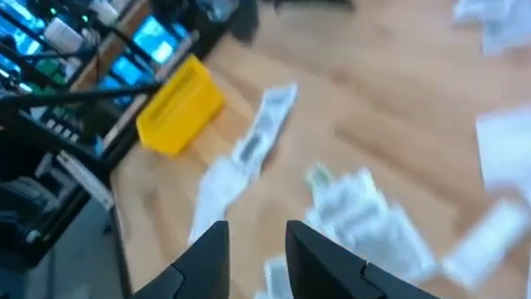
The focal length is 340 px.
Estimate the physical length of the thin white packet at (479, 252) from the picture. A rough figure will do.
6 cm
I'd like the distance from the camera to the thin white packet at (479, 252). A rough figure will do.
22 cm
